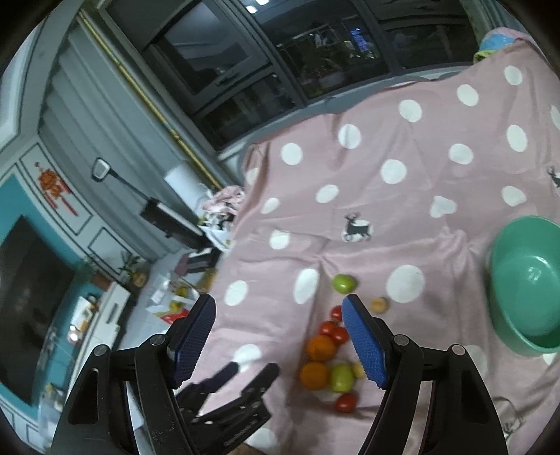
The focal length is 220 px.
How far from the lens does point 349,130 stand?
530 millimetres

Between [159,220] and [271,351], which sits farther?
[159,220]

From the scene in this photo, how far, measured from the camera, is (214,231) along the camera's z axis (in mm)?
810

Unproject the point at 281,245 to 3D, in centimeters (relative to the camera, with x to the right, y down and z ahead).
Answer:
(0.6, 1.2, 54.2)

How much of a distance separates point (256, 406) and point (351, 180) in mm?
553

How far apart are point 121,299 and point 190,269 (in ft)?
2.92

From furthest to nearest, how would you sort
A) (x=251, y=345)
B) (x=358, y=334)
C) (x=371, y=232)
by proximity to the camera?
(x=371, y=232) > (x=251, y=345) > (x=358, y=334)

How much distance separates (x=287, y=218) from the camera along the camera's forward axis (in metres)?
0.61

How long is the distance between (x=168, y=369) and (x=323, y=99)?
129.0 cm

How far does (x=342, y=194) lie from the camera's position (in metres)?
0.55

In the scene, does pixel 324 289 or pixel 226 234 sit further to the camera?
pixel 226 234

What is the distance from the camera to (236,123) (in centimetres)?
124.9

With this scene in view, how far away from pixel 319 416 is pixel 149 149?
1576mm

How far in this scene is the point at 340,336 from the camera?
0.30m

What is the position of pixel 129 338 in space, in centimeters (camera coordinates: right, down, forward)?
(-131.7, 86.8, 141.4)

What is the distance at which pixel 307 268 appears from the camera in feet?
1.37

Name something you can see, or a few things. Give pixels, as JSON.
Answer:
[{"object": "green bowl", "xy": [504, 280]}]

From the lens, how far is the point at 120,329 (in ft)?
4.85
